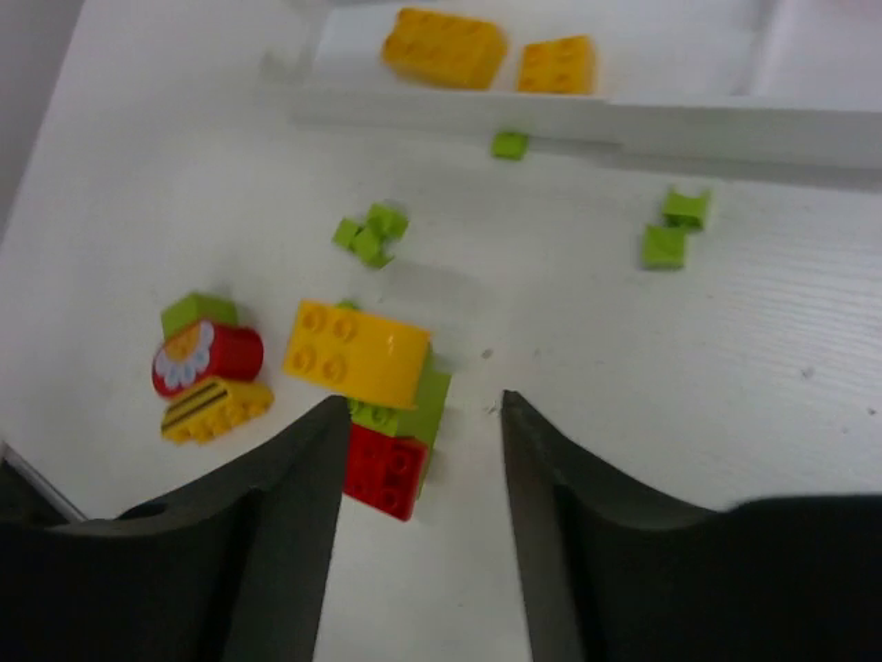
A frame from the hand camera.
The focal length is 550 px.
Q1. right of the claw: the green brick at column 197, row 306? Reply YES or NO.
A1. NO

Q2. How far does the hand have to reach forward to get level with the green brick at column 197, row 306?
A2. About 5.4 in along the axis.

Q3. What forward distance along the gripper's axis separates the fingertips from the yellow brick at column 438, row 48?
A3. I'd say 8.0 in.

